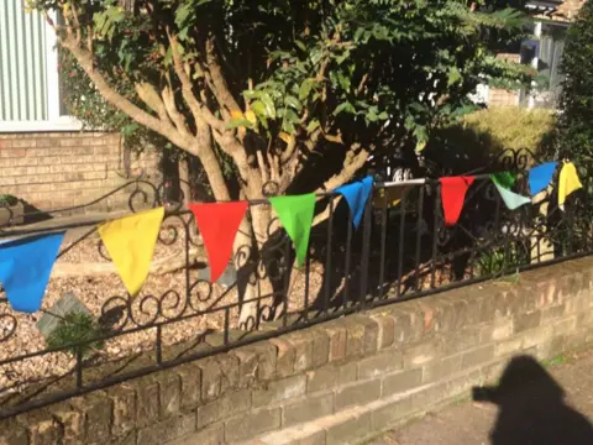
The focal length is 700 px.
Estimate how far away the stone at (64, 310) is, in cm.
414.8
